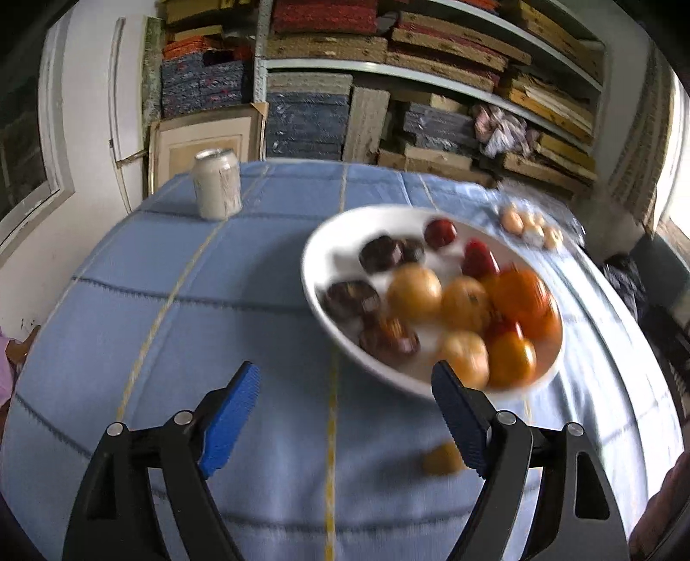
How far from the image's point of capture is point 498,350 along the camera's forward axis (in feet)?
0.52

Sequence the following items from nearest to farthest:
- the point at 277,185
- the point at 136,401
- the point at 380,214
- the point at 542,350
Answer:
1. the point at 136,401
2. the point at 542,350
3. the point at 380,214
4. the point at 277,185

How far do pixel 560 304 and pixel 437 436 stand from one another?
0.27 m

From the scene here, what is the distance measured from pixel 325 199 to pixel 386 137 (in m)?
1.07

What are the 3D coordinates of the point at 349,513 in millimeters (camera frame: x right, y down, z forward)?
(2, 124, 113)

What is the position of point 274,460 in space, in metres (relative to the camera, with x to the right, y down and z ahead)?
(-0.043, 0.099, 0.132)

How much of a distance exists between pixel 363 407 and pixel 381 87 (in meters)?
1.35

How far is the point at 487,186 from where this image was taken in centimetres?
118.4

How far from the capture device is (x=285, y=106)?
3.228 ft

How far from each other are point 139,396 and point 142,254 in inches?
7.38

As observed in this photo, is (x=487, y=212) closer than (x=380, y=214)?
No

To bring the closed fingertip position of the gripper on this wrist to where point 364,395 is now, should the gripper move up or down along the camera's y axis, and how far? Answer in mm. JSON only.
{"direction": "down", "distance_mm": 34}

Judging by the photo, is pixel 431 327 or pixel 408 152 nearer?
pixel 431 327

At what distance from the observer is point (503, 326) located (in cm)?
17.9

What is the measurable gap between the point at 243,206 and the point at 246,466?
0.33 metres

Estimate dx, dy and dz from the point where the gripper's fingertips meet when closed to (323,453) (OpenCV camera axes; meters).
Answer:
(-0.014, 0.062, 0.009)

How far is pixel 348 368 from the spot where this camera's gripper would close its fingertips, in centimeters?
5.8

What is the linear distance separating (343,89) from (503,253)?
1.12 m

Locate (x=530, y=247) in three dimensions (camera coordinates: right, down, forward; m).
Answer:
(0.313, -0.079, 0.368)

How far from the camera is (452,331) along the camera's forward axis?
200 millimetres

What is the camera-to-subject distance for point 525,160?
0.95m

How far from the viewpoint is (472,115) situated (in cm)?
101.4

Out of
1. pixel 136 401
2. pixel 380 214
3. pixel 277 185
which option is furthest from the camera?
pixel 277 185

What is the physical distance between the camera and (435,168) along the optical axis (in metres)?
1.14

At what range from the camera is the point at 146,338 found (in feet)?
0.58

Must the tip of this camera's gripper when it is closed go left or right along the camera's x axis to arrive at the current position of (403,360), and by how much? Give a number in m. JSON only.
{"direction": "right", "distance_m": 0.037}

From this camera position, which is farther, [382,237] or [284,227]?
[284,227]
